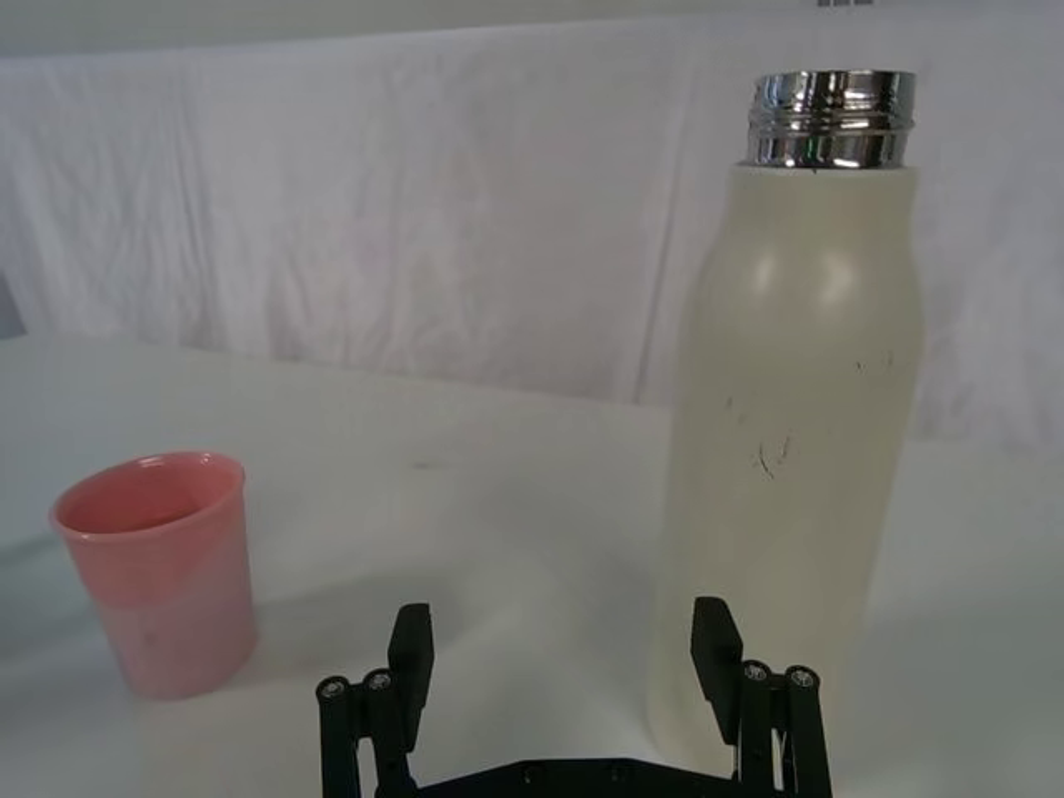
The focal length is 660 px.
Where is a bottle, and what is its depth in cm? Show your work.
Position in the image: (803, 325)
Endpoints: (674, 410), (903, 431)
Span in the image = √((903 − 674)² + (431 − 410)²) = 230 px
Real span ≈ 6.2 cm
Depth = focal length × real span / span in the image = 660 × 6.2 / 230 = 17.8 cm
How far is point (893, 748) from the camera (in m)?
0.243
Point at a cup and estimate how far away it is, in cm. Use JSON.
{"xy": [153, 532], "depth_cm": 23.1}
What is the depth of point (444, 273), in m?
0.654
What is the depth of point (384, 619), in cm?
31.2
